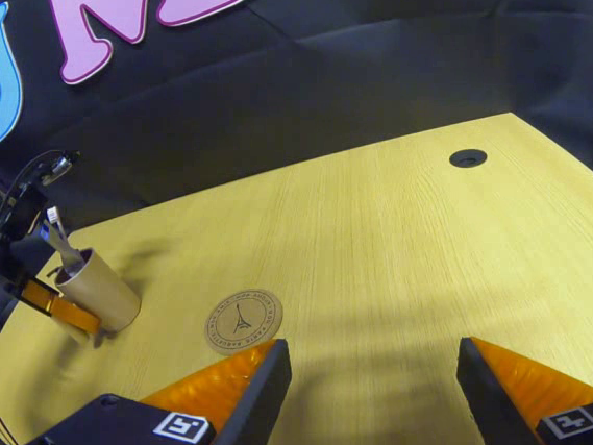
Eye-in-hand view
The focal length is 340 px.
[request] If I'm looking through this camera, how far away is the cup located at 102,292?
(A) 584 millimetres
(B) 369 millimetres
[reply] B
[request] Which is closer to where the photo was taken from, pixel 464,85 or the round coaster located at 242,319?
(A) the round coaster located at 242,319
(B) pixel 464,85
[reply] A
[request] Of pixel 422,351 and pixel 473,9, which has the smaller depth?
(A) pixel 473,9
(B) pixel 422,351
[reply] B
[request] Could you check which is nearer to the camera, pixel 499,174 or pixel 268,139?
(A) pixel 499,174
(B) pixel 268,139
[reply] A
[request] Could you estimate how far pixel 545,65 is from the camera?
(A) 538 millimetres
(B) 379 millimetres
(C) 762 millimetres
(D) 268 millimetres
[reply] B
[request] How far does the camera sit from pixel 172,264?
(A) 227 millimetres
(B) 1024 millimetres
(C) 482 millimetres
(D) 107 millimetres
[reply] C
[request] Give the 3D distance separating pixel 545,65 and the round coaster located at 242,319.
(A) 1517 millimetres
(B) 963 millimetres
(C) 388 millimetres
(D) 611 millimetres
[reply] D
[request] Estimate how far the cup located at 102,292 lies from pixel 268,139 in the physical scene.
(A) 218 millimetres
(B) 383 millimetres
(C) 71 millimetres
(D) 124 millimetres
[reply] B
